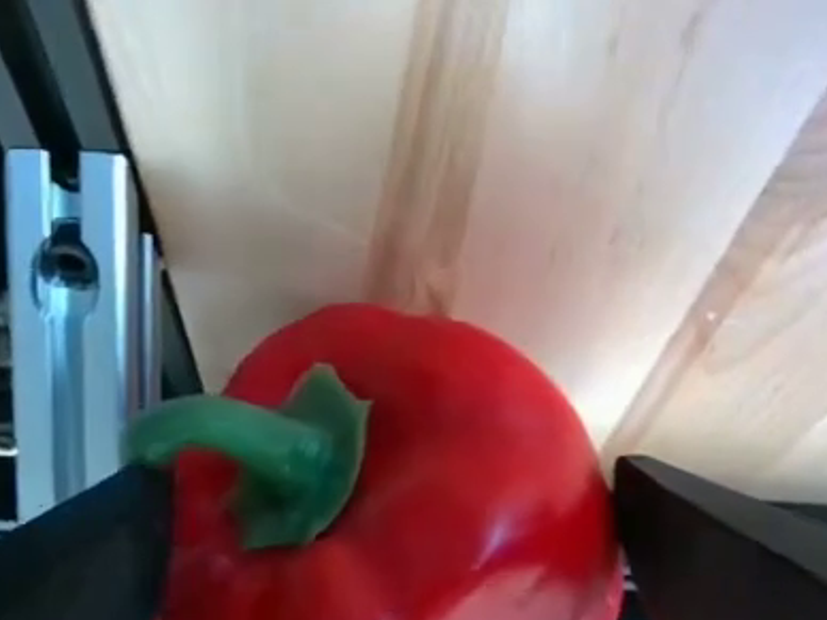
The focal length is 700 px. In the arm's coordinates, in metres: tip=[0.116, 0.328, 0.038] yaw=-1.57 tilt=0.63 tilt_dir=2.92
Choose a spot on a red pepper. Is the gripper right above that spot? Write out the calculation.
Red pepper: at (388, 610)
Spot straight below the gripper: (436, 299)
Error right in the picture: about -0.002 m
Error up in the picture: about 0.019 m (measured in the arm's xy plane; from this camera angle, the point appears below the landing spot)
Picture right, in the arm's axes = (cos(yaw), sin(yaw)) = (cos(-1.57), sin(-1.57)) = (0.001, -1.000)
Picture up, in the arm's axes = (-sin(yaw), cos(yaw)) = (1.000, 0.001)
Move = error right * picture right + error up * picture up = -0.002 * (0.001, -1.000) + 0.019 * (1.000, 0.001) = (0.019, 0.002) m
New position = tip + move = (0.116, 0.328) + (0.019, 0.002) = (0.135, 0.330) m
Length of the move = sqrt(0.019^2 + 0.002^2) = 0.019 m
Lined up (within 0.02 m)? 0.019 < 0.02, so yes
